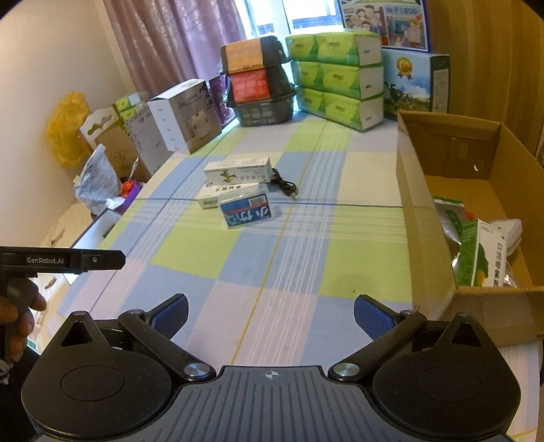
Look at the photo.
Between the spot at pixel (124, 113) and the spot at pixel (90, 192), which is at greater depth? The spot at pixel (124, 113)
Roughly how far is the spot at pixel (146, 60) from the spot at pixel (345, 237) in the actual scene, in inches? 79 in
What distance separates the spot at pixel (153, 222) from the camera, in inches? 20 in
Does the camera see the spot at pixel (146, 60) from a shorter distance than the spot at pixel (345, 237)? No
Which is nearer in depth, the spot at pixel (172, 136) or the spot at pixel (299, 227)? The spot at pixel (299, 227)
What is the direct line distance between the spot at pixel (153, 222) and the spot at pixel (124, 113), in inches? 49 in
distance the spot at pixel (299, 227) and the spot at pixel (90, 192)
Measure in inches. 45 in
